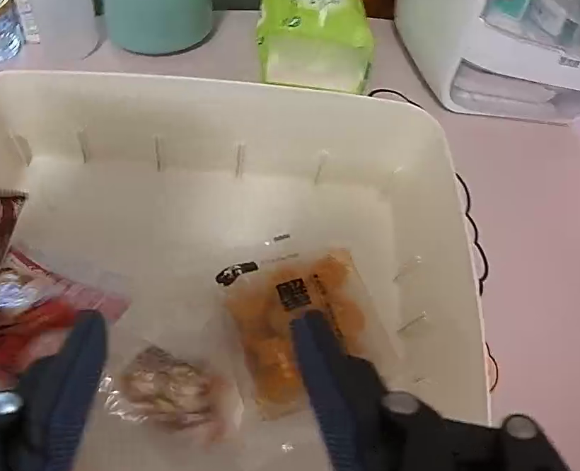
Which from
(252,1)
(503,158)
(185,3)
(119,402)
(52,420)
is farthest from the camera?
(252,1)

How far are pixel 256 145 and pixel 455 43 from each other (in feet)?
0.667

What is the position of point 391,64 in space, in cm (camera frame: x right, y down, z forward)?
(11.4, -17.7, 42.8)

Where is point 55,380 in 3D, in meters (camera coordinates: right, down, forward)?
(-0.048, 0.032, 0.078)

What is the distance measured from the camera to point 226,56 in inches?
15.60

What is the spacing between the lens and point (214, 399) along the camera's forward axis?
22.5 centimetres

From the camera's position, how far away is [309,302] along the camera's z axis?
23.3cm

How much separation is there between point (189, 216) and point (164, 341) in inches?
3.59

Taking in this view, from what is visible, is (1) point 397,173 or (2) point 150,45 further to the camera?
(2) point 150,45

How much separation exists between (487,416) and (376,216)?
182 mm

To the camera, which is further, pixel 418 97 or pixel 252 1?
pixel 252 1

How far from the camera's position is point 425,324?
25.0 cm

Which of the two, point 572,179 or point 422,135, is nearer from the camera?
point 422,135

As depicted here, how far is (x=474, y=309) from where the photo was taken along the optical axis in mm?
201

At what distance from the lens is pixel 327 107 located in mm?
265

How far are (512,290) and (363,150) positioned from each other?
165mm

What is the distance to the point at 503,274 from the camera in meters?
0.321

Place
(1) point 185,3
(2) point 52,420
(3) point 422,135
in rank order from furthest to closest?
(1) point 185,3 → (3) point 422,135 → (2) point 52,420

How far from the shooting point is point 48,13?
0.319 meters

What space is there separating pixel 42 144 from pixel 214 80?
0.493ft

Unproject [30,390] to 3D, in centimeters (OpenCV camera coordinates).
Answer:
(-5.1, 3.3, 7.3)

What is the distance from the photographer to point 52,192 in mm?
285

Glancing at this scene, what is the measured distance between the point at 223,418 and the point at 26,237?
0.608 ft
